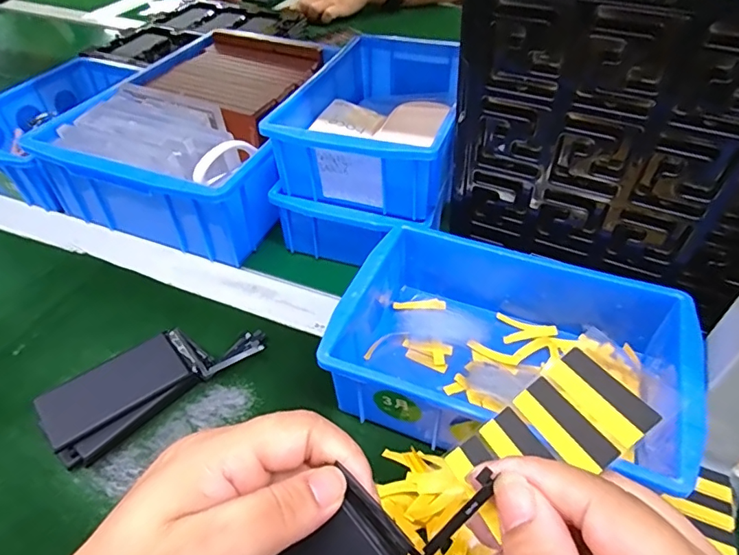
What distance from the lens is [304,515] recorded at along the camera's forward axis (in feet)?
0.548

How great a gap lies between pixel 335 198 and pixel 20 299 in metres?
0.261

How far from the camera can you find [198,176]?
394 millimetres

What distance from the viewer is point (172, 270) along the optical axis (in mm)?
423

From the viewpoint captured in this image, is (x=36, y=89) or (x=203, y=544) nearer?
(x=203, y=544)

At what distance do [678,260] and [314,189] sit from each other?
250mm

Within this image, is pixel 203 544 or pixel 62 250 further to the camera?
pixel 62 250

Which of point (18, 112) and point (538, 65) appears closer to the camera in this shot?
point (538, 65)

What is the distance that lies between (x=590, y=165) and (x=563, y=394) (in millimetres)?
159

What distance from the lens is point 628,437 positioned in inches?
6.25

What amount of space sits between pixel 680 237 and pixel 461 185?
0.442 ft

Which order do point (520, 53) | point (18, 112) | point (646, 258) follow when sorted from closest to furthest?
point (520, 53)
point (646, 258)
point (18, 112)

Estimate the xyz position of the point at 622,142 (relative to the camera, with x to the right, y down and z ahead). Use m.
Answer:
(0.136, -0.072, 0.269)

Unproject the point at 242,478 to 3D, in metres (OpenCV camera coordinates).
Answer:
(-0.043, 0.068, 0.169)

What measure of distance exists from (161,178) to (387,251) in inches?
7.01

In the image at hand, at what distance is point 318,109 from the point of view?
430 millimetres

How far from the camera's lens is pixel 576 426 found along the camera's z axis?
171 millimetres

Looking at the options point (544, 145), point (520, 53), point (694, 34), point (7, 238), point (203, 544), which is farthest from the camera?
point (7, 238)

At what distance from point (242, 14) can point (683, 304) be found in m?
0.769

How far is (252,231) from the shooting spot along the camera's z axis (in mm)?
418

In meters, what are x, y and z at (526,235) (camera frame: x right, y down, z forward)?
(0.109, -0.029, 0.348)

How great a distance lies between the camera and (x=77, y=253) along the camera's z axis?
1.427 feet

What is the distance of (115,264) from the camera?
41.9cm
